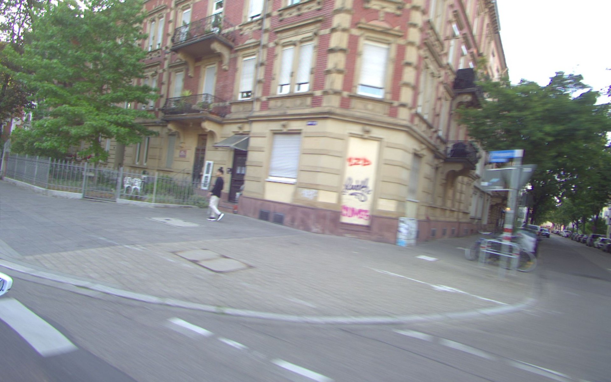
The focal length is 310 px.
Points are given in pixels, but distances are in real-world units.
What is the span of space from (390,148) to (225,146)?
6941mm

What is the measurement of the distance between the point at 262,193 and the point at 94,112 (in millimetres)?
9134

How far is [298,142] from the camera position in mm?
12596

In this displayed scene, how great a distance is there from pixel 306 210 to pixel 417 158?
5.97m

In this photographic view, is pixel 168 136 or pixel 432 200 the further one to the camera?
pixel 168 136

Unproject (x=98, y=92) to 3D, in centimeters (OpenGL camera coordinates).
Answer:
(-1065, 524, -1602)

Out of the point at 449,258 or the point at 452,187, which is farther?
the point at 452,187

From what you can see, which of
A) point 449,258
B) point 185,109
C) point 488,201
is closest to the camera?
point 449,258

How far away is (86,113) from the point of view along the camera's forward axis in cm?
1460

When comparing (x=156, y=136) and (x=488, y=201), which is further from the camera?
(x=488, y=201)

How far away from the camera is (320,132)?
1175cm

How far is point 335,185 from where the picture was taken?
11.7 meters

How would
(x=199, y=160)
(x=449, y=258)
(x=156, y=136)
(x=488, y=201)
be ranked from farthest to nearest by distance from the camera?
1. (x=488, y=201)
2. (x=156, y=136)
3. (x=199, y=160)
4. (x=449, y=258)

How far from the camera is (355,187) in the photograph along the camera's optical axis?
12.0 metres

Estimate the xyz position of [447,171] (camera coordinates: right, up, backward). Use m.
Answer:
(7.78, 1.51, -17.39)

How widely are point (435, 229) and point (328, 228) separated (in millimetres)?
8077

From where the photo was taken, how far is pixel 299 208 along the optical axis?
11869 mm

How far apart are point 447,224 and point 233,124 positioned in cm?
1360

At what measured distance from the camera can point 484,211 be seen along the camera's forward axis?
3119 centimetres

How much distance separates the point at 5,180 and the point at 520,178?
2218 centimetres

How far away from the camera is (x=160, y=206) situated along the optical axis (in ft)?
42.0

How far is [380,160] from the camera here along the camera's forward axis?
11.9 metres

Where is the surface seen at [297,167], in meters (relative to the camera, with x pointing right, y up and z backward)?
(-0.38, 1.20, -12.43)
